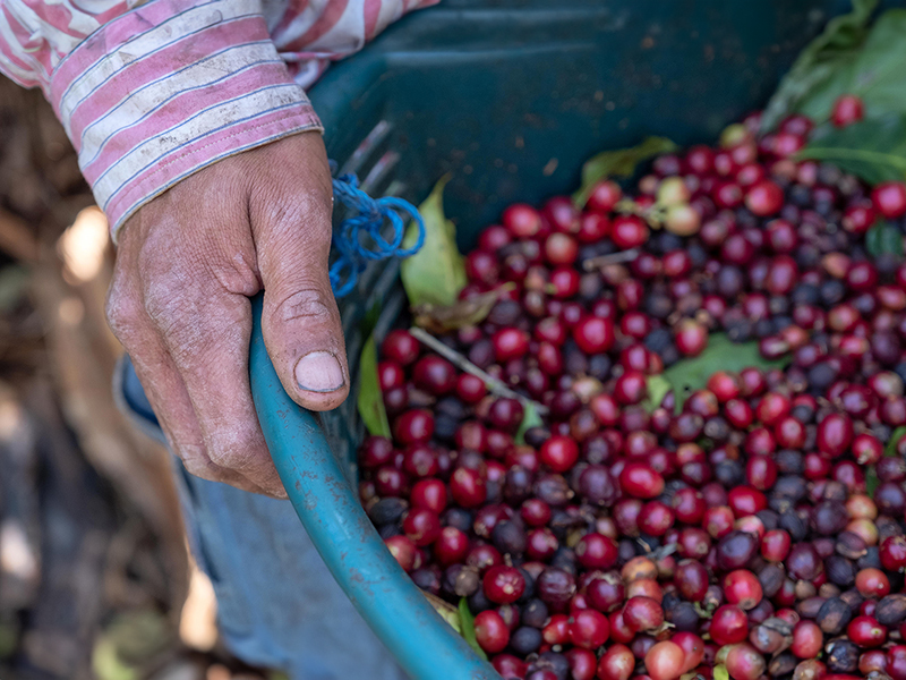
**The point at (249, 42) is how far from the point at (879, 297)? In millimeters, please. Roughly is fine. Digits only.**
267

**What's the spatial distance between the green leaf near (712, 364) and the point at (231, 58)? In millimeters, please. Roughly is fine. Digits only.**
223

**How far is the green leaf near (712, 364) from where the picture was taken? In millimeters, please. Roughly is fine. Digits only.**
466

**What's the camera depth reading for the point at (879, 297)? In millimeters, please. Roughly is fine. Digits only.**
473

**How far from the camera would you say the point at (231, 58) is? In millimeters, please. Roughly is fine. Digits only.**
339

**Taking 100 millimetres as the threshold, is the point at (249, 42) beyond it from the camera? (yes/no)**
Yes

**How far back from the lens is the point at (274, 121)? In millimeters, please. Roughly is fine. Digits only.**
337

